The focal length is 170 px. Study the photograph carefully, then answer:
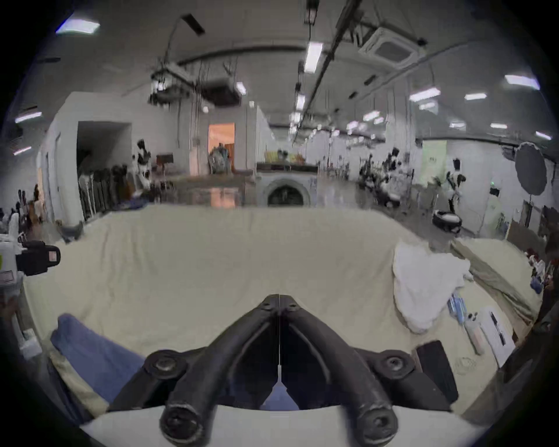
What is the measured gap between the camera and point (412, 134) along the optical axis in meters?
4.474

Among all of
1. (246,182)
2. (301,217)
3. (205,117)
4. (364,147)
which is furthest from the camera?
(364,147)

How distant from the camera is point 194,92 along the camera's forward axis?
170.32 inches

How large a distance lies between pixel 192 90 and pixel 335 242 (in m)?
7.016

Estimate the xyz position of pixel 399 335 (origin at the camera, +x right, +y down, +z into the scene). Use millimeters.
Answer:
(244, 226, 225)

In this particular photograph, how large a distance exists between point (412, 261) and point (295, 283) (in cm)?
40.9

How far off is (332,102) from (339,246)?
27.992ft

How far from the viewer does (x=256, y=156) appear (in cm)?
612.3

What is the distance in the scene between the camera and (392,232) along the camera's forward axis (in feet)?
2.307

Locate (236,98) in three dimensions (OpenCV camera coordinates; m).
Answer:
(-1.590, -4.610, 4.826)

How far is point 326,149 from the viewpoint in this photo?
7.130 meters

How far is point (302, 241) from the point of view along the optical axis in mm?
605

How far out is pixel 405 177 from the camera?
3368 mm

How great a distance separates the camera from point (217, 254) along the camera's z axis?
50.4 cm

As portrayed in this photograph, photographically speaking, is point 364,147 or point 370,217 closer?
point 370,217

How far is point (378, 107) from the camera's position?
5.189m

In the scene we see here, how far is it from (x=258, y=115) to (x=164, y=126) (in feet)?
11.845

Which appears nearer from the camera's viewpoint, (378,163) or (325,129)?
(378,163)

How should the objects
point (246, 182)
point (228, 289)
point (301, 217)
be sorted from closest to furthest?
point (228, 289) → point (301, 217) → point (246, 182)

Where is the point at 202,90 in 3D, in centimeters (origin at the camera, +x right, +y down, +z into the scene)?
(-247.5, -428.9, 379.4)

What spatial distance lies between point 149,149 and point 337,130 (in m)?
7.780

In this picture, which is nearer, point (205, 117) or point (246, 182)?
point (246, 182)

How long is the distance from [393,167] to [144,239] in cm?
469.7
